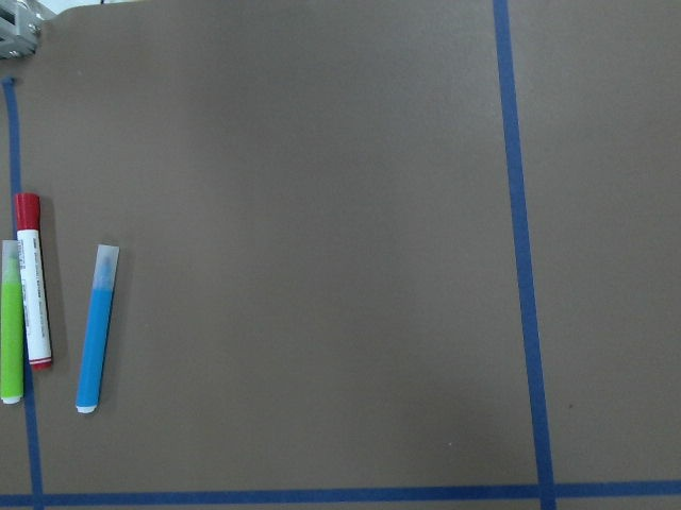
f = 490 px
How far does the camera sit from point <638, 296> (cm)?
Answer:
Roughly 32.6 cm from the viewpoint.
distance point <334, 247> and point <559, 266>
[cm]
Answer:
15.8 cm or so.
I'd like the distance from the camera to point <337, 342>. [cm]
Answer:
Roughly 36.0 cm.
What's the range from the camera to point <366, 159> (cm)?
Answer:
Approximately 36.6 cm.
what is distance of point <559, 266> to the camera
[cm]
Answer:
33.6 cm from the camera.
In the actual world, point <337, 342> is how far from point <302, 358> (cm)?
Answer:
Somewhere around 2.9 cm.
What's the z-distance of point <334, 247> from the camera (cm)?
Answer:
Estimated at 36.6 cm.
